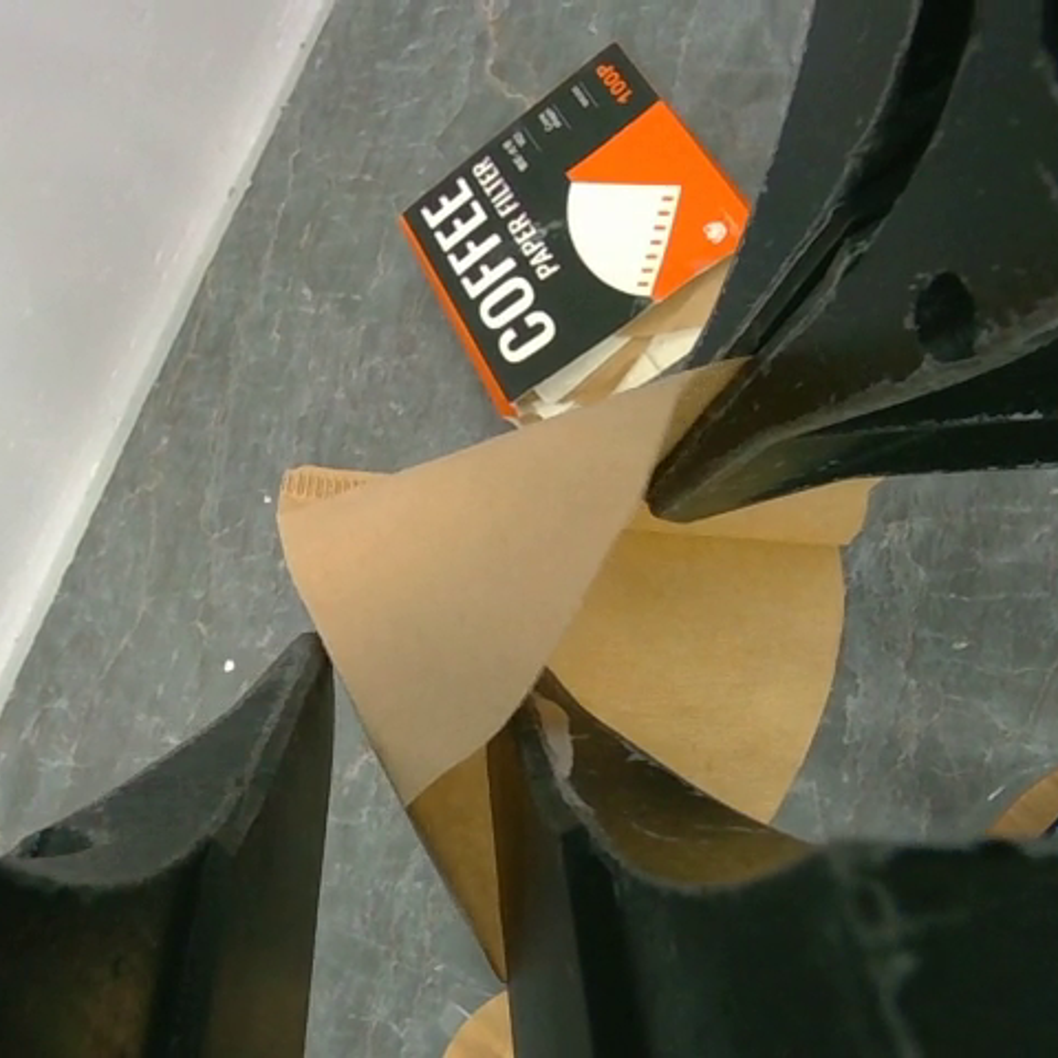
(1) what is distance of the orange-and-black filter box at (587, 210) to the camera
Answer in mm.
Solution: 437
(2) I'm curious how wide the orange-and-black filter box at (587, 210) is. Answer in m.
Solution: 0.134
